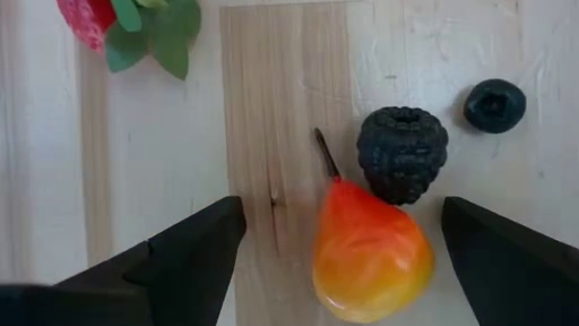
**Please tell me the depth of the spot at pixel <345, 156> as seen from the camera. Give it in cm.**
The camera is 10.4 centimetres from the spot at pixel <345, 156>.

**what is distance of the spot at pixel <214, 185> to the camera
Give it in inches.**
Roughly 4.2 inches.

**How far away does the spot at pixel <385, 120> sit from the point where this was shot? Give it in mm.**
92 millimetres, roughly.

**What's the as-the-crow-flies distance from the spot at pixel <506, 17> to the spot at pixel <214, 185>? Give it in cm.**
Around 9.6 centimetres.

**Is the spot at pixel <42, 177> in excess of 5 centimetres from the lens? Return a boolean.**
true

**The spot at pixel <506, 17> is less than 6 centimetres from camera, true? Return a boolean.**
false

